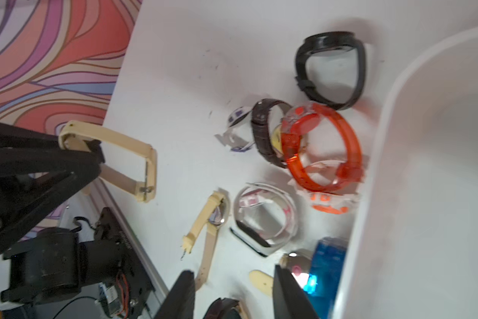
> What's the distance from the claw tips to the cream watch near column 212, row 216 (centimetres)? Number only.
24.1
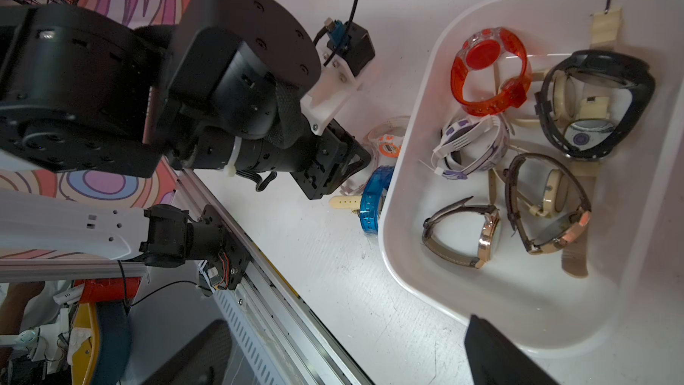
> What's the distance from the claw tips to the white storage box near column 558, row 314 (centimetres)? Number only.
19.0
